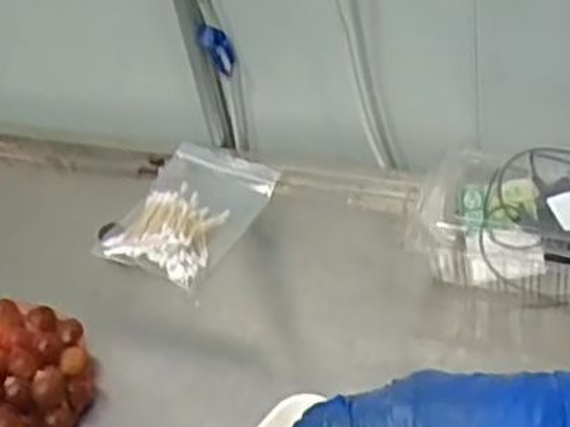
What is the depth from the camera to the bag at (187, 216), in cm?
78.4
